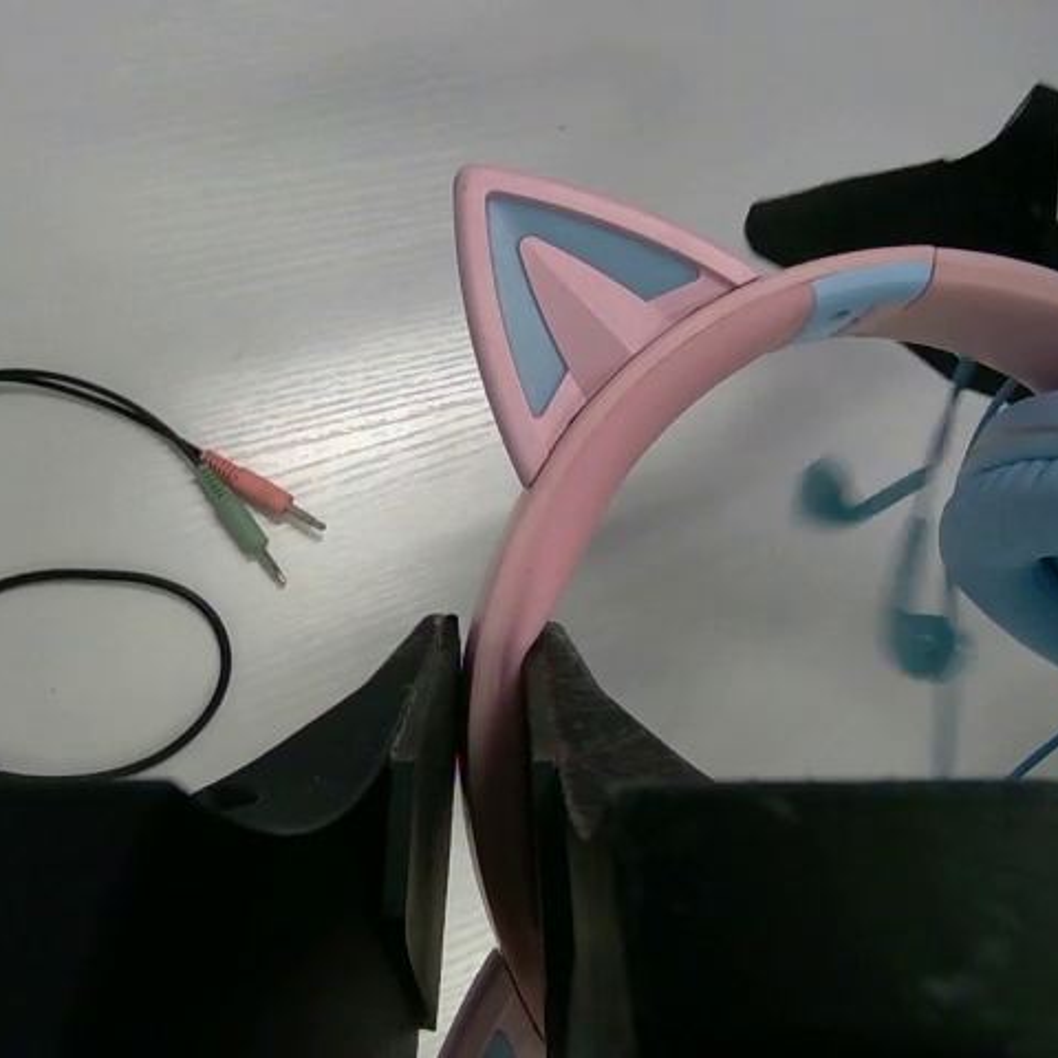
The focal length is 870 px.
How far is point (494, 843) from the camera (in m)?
0.124
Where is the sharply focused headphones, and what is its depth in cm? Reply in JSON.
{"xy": [605, 314], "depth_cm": 13.8}
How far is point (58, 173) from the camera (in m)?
0.289
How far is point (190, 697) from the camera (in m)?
0.273
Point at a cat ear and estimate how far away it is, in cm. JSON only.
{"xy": [576, 276], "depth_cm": 13.8}
